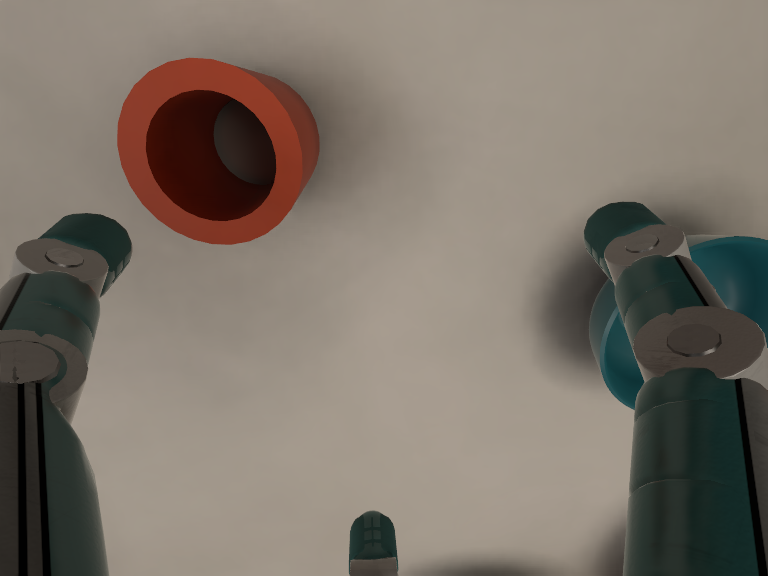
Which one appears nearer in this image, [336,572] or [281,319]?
[281,319]

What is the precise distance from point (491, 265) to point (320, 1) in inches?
6.89

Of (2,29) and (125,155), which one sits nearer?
(125,155)

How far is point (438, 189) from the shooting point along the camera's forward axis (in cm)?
24.7

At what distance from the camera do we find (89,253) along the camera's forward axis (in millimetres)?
94

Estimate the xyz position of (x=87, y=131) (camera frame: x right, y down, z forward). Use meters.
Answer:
(-0.160, -0.084, 0.223)

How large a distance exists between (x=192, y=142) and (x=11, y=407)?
0.171m

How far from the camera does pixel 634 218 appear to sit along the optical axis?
0.103 m

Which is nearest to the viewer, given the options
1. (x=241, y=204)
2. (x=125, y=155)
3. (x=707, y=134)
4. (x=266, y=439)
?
(x=125, y=155)

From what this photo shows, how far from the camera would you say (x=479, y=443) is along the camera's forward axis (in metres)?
0.333

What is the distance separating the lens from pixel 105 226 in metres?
0.105

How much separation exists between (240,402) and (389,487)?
0.145m

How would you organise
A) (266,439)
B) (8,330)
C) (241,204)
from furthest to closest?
(266,439)
(241,204)
(8,330)

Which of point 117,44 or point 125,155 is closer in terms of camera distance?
point 125,155

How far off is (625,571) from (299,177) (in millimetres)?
149

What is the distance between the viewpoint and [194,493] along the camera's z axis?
1.105 feet

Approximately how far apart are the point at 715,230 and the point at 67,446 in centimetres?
33.9

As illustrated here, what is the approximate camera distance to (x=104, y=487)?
32.8cm

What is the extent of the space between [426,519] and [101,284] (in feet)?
1.171

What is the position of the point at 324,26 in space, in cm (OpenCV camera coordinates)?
(-3.0, -13.2, 21.0)

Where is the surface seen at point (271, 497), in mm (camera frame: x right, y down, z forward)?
(-93, 174, 344)

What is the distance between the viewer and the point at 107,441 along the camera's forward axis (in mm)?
310

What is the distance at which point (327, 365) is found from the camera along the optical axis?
294 mm
